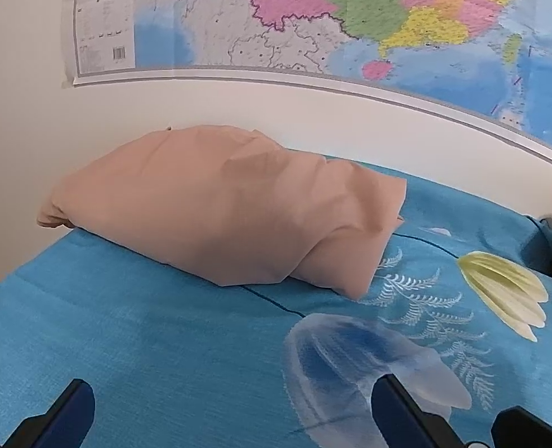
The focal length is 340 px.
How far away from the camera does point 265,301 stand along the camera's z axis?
25.3cm

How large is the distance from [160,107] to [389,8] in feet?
1.076

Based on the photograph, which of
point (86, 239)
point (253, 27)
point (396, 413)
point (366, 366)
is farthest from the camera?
point (253, 27)

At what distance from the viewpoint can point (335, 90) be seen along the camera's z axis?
390mm

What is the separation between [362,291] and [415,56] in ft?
0.916

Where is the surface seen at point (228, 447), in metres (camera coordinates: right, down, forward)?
(-0.023, 0.119, 0.154)

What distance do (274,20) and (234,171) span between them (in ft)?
0.679

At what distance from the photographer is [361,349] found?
0.727 feet

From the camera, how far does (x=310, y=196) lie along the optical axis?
11.43 inches

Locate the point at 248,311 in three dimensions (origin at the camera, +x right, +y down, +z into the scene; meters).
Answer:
(-0.019, 0.063, 0.242)

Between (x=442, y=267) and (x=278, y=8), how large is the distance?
0.341 meters

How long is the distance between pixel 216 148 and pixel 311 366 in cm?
26.3

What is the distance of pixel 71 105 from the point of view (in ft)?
1.515

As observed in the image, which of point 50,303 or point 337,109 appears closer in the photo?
point 50,303

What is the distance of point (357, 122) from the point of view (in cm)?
39.9

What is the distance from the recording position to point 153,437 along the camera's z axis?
0.152m

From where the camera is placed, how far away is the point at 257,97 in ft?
1.362

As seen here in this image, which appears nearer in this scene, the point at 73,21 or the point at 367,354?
the point at 367,354

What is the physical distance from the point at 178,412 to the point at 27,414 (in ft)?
0.317

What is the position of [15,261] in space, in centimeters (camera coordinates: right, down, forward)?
(-70.4, 7.7, 72.9)

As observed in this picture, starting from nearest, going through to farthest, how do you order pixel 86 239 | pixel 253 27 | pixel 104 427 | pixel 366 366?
1. pixel 104 427
2. pixel 366 366
3. pixel 86 239
4. pixel 253 27

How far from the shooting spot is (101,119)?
0.468 metres

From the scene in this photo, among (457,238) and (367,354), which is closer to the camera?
(367,354)
